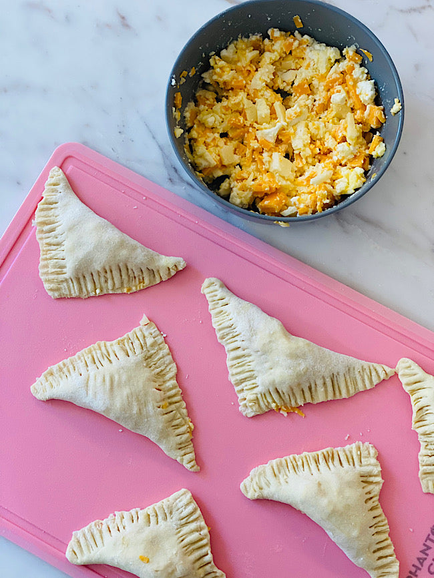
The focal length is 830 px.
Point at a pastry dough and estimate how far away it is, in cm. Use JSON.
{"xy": [280, 360], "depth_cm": 55.0}
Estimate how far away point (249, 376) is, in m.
0.560
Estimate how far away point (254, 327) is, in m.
0.555
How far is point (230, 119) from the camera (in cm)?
55.5
